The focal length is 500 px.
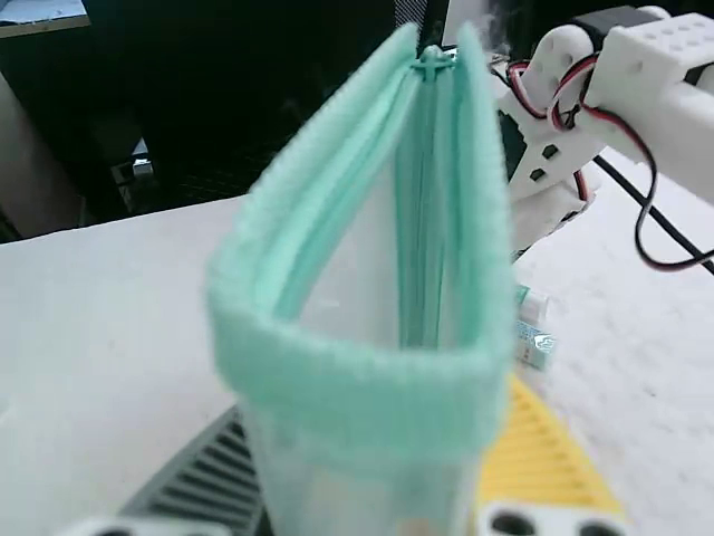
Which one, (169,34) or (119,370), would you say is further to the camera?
(169,34)

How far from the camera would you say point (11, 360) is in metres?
0.347

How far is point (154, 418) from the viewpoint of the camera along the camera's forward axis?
0.973 feet

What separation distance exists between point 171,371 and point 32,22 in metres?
1.333

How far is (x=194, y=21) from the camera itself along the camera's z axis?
69.1 centimetres

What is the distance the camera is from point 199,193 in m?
0.863

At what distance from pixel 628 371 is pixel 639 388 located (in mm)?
12

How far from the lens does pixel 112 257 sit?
1.408 feet

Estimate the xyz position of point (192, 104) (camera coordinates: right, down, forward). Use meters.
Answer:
(-0.254, -0.245, 0.770)

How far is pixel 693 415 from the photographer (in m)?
0.278

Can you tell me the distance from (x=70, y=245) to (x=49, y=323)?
0.102 m

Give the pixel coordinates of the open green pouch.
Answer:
(357, 380)

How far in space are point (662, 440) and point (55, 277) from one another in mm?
444

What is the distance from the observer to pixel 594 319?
1.114 feet

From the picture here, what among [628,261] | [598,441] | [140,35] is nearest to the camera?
[598,441]

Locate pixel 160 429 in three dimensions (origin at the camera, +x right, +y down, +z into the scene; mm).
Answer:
(-114, 94, 290)

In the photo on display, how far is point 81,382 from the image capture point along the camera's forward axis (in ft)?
1.065

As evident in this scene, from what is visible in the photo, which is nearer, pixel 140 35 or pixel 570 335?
pixel 570 335
